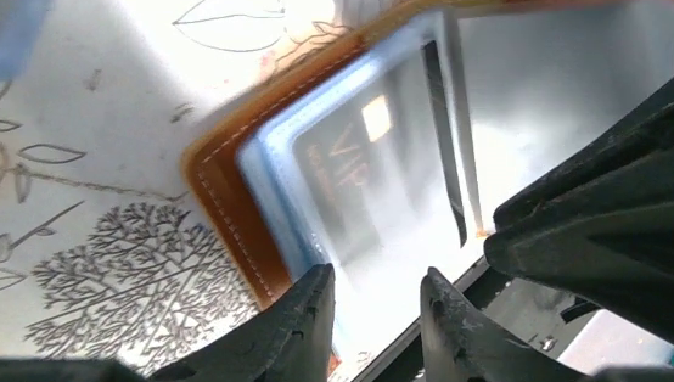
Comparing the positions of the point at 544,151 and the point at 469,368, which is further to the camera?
the point at 544,151

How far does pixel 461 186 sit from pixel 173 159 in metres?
0.11

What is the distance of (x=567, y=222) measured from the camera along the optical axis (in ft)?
0.39

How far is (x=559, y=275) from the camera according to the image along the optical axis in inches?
5.14

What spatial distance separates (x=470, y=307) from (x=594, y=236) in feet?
0.12

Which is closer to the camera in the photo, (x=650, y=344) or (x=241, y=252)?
(x=241, y=252)

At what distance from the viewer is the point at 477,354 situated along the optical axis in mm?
81

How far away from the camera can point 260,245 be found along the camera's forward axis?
14.6 centimetres

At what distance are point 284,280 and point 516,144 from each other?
0.11 m

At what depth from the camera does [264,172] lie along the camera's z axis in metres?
0.14

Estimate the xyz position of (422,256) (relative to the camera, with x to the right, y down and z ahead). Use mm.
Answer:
(33, 25, 194)

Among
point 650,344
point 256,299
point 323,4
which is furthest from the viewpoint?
point 650,344

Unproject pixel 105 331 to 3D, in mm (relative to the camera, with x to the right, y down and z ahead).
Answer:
(-54, 33, 126)

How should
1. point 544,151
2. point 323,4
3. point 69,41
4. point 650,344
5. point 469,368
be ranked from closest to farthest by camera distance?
point 469,368, point 69,41, point 323,4, point 544,151, point 650,344

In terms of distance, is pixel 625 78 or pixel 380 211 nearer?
pixel 380 211

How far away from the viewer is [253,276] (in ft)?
0.49

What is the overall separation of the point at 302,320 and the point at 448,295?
3.5 centimetres

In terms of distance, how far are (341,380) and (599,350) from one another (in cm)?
28.9

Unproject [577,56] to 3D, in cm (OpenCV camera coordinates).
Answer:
(9.6, -5.4, 20.3)

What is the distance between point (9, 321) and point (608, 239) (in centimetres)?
13.0

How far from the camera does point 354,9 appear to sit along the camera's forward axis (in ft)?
0.44

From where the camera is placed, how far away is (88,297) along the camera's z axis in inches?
4.75

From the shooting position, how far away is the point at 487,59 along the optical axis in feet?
0.57
